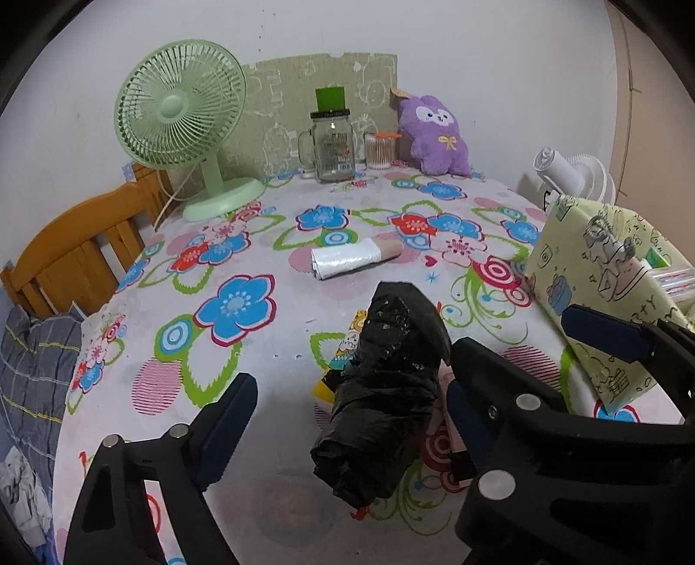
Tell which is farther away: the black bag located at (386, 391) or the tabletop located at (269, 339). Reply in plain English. Probably the tabletop.
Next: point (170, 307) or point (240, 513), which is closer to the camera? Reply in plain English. Point (240, 513) is the nearer one.
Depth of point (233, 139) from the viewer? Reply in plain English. 18.6 in, roughly.
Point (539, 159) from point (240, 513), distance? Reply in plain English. approx 36.3 in
